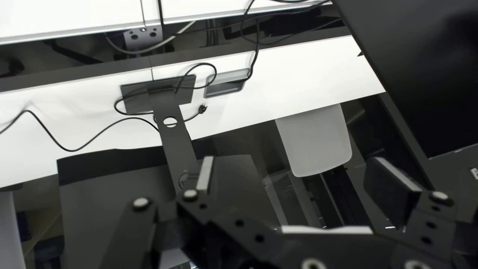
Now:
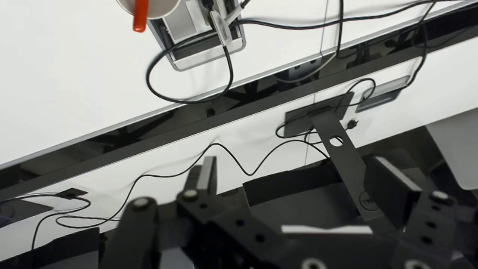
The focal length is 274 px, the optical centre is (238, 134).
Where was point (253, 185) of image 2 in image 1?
[67, 162]
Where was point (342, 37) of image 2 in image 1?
[163, 10]
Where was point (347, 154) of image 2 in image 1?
[179, 135]
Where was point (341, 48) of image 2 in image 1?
[165, 22]
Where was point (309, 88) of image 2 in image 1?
[145, 62]
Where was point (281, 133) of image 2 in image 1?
[123, 109]
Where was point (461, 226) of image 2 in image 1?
on the gripper
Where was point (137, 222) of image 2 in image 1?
on the gripper
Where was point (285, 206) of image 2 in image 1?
[104, 186]
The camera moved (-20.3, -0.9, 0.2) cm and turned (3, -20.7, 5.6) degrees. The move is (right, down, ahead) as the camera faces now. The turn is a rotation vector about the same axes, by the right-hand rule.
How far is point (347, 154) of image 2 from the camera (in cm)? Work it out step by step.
In image 1: (179, 135)
Lens distortion: small
Corrected for the turn = (179, 135) rotated by (-3, 20.7, -5.6) degrees = (280, 150)
Disparity in x = 280 - 347 = -67 px
Pixels from centre = 280 - 238 = 42 px
Depth = (focal length * move right - pixels from centre * move ahead) / disparity = (274 * (-20.3) - 42 * 0.2) / (-67) = (-5562.2 - 8.4) / (-67) = -5570.6 / (-67) = 83.1 cm
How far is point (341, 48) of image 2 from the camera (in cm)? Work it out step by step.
In image 1: (165, 22)
Lens distortion: small
Corrected for the turn = (165, 22) rotated by (-3, 20.7, -5.6) degrees = (257, 45)
Disparity in x = 257 - 341 = -84 px
Pixels from centre = 257 - 238 = 19 px
Depth = (focal length * move right - pixels from centre * move ahead) / disparity = (274 * (-20.3) - 19 * 0.2) / (-84) = (-5562.2 - 3.8) / (-84) = -5566 / (-84) = 66.3 cm
